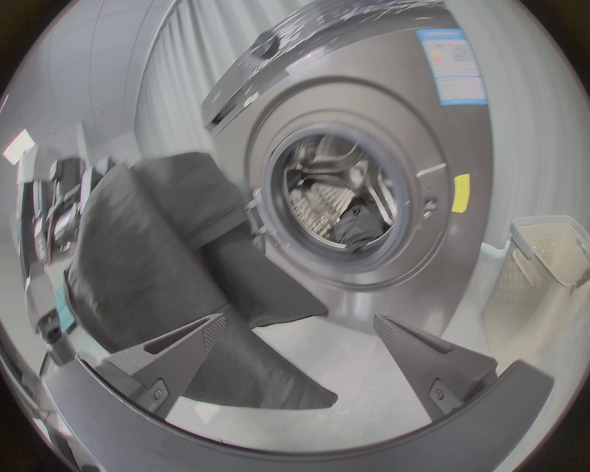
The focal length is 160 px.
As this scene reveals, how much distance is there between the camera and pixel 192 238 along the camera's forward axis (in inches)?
5.11

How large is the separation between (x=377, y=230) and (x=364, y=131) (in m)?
0.275

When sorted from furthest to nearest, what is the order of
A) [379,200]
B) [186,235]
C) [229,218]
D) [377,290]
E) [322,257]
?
[379,200], [322,257], [377,290], [229,218], [186,235]

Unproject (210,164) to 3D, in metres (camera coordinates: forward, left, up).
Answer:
(0.148, 0.090, 0.075)

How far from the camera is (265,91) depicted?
0.233 metres

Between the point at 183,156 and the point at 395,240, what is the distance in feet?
1.107

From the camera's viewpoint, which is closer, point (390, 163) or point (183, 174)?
point (183, 174)

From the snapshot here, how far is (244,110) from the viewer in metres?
0.282

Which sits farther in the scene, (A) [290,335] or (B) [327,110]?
(A) [290,335]

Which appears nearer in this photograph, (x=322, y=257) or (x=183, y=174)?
(x=183, y=174)

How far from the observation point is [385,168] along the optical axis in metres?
0.214

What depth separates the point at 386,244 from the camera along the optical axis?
0.281 m

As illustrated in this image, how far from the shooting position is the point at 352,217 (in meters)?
0.464

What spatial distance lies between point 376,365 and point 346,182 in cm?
61.8

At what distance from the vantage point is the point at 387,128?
0.603 feet

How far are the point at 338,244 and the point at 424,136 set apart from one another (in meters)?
0.330

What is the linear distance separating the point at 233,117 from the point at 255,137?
0.081m

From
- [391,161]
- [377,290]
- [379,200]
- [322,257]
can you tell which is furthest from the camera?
[379,200]

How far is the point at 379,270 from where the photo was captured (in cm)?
31.9

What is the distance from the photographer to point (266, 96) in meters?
0.239

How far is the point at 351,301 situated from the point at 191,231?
0.427 metres

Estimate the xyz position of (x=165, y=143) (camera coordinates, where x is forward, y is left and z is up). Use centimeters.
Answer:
(158.6, 175.3, 123.3)

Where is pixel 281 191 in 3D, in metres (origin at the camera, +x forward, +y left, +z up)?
(0.422, 0.038, 0.117)
